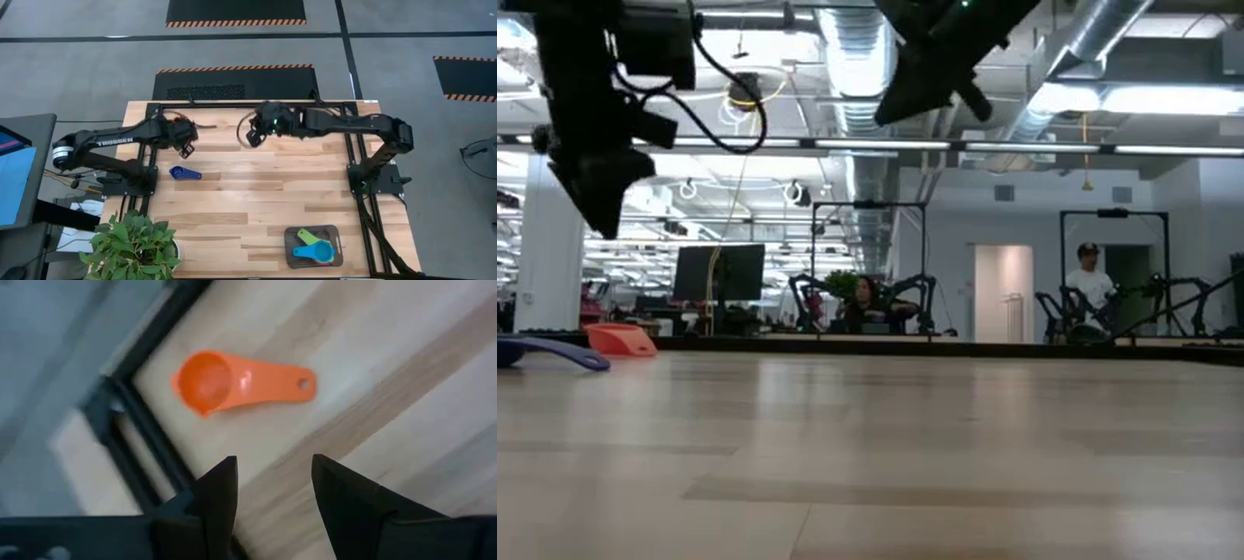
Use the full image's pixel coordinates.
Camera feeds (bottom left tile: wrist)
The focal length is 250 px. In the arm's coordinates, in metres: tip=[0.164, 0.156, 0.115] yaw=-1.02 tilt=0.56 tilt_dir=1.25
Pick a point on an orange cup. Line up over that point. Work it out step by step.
Orange cup: at (236, 383)
Going straight down, the gripper lands at: (316, 452)
Error right in the picture ≈ -0.065 m
Error up in the picture ≈ 0.064 m
Picture right, in the arm's axes = (cos(yaw), sin(yaw)) = (cos(-1.02), sin(-1.02)) = (0.523, -0.852)
Picture up, in the arm's axes = (-sin(yaw), cos(yaw)) = (0.852, 0.523)
Move = error right * picture right + error up * picture up = -0.065 * (0.523, -0.852) + 0.064 * (0.852, 0.523) = (0.021, 0.089) m
New position = tip + move = (0.164, 0.156) + (0.021, 0.089) = (0.185, 0.245) m
Length of the move = sqrt(0.021^2 + 0.089^2) = 0.091 m
Lined up to begin with (within 0.02 m)? 0.091 >= 0.02, so no
